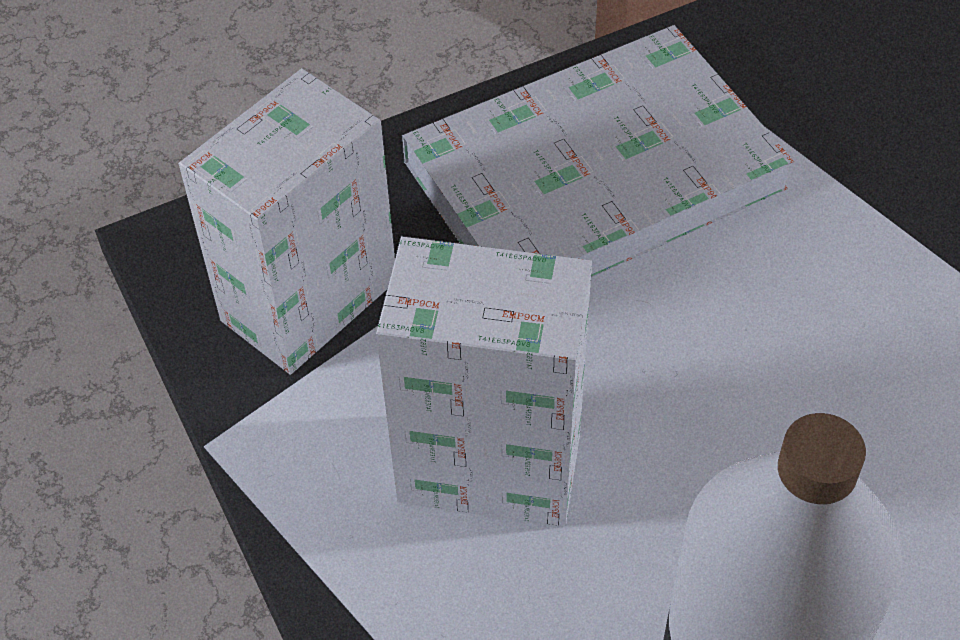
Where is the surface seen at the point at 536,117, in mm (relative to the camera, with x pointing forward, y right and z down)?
(1041, 39, -138)

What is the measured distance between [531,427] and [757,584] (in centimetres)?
23.4

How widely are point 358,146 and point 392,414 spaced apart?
0.525ft

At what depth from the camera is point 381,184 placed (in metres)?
0.915

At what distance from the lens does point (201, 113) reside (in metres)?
2.380

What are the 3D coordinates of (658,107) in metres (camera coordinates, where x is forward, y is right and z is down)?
(1.044, 0.122, -0.146)

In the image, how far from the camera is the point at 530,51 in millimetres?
2446

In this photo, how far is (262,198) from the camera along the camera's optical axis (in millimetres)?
840

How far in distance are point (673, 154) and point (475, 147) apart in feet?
0.435

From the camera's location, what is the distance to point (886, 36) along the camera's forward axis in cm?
112.2

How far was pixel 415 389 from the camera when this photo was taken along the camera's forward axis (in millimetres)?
796

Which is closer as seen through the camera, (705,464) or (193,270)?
(705,464)

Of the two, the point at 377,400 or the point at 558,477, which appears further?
the point at 377,400

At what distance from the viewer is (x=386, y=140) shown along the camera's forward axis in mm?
1071

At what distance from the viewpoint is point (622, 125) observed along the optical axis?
3.396 ft

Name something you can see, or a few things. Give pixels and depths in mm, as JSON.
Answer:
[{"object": "book", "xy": [600, 157], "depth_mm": 1019}]

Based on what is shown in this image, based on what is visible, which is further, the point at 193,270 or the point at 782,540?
the point at 193,270

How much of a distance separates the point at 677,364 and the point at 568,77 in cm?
23.2
